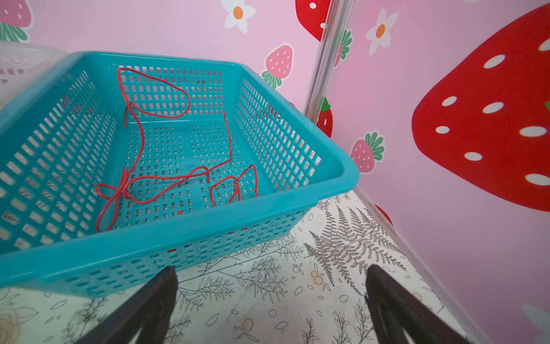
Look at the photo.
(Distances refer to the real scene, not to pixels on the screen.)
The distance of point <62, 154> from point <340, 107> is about 444 mm.
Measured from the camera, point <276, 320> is 165 mm away.
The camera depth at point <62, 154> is 178 mm.
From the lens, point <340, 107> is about 430 mm away.
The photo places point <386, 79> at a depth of 318 mm.
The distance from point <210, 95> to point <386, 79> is 319 mm.
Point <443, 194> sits 248 mm from the camera.
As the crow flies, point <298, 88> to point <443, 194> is 360 mm.
